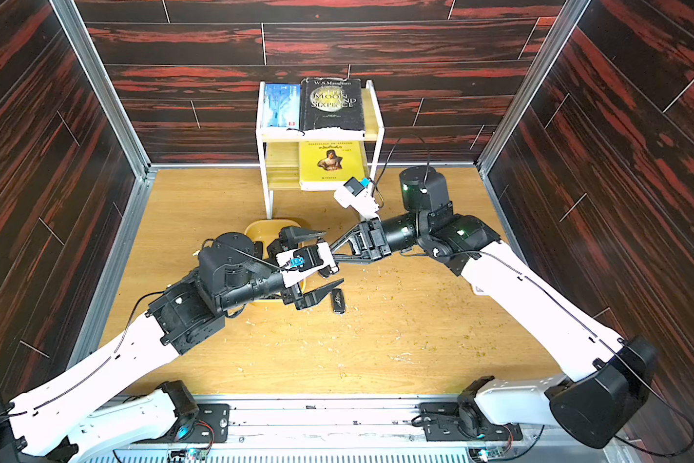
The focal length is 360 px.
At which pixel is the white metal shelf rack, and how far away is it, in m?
(279, 150), 1.076 m
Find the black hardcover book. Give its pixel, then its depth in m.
(325, 103), 0.884 m
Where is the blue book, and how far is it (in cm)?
(283, 102), 89.4 cm
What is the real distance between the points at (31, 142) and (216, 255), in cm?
57.2
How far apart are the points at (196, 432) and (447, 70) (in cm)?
106.8
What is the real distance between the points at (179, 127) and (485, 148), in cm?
102.1
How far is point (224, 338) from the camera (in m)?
0.870
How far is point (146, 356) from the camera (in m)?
0.446
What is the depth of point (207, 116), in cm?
107.8
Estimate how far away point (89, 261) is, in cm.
96.8
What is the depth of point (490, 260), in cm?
49.2
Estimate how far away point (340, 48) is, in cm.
91.9
